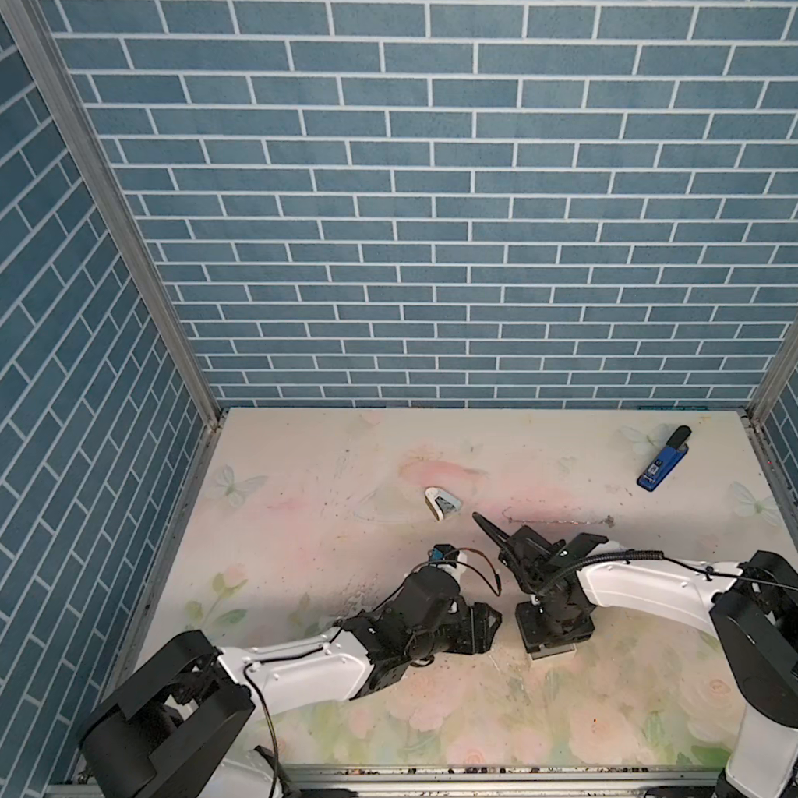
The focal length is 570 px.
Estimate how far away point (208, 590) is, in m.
0.971
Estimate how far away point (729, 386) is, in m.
1.238
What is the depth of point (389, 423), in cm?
122.5
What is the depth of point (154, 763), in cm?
42.6
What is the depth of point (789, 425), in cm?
118.0
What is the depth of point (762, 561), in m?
0.531
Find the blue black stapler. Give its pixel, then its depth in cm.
(657, 471), 110.3 cm
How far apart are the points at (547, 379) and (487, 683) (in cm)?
63.3
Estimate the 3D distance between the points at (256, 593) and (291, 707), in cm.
46.3
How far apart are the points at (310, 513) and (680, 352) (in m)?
0.797
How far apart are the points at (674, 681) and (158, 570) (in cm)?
90.7
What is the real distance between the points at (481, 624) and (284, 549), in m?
0.424
